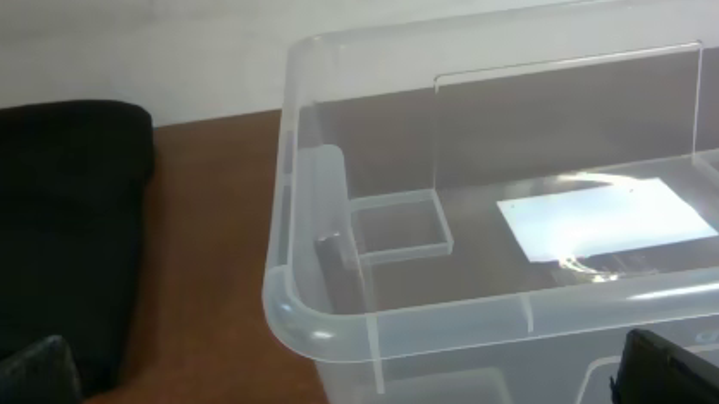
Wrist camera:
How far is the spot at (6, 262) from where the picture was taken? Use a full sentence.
The spot at (6, 262) lies at roughly 35 centimetres from the camera.

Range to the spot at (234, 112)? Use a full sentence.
In camera coordinates, the spot at (234, 112) has a depth of 62 centimetres.

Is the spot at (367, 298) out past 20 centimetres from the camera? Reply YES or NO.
YES

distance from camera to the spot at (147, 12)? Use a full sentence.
The distance from the camera to the spot at (147, 12) is 56 centimetres.

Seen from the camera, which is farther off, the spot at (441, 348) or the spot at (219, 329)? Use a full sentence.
Of the spot at (441, 348) and the spot at (219, 329), the one farther from the camera is the spot at (219, 329).

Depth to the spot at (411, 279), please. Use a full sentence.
Relative to the camera, the spot at (411, 279) sits at a depth of 36 centimetres.

